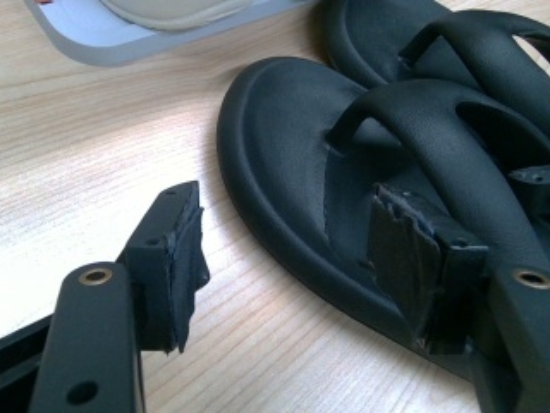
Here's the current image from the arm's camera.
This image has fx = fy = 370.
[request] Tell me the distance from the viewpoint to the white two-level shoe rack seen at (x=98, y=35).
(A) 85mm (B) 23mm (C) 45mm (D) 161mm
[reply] D
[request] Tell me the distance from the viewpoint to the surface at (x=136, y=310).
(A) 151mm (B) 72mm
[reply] B
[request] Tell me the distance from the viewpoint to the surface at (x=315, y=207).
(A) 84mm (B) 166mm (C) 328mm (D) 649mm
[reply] B
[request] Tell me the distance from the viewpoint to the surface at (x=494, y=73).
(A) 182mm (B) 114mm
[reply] A
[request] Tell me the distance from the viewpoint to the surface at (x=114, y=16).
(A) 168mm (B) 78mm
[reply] A
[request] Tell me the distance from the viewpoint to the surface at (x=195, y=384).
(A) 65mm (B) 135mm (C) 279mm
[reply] B
